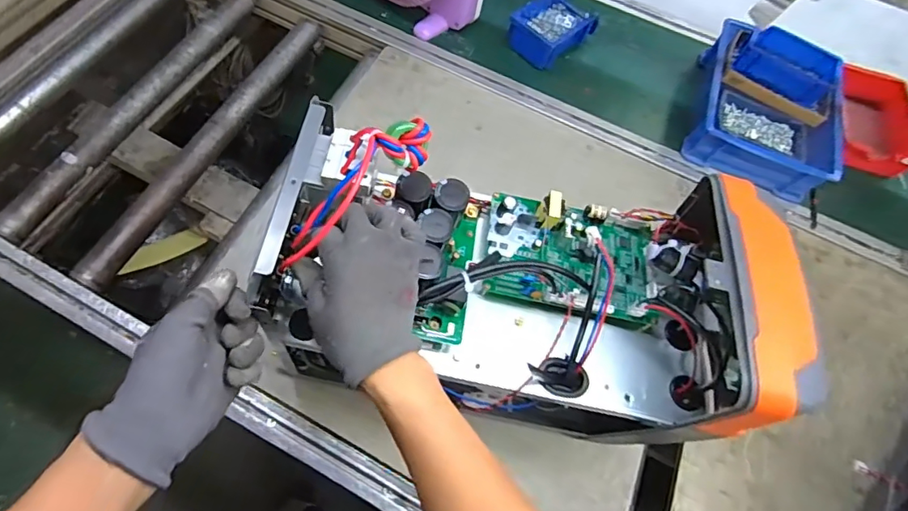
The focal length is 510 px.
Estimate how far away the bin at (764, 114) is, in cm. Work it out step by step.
Edge pixels: (775, 27), (776, 197)
Actual size ≈ 29.3 cm
Apparent size = √((776 - 775)² + (197 - 27)²) = 170 px
Depth = focal length × actual size / apparent size = 510 × 29.3 / 170 = 87.9 cm
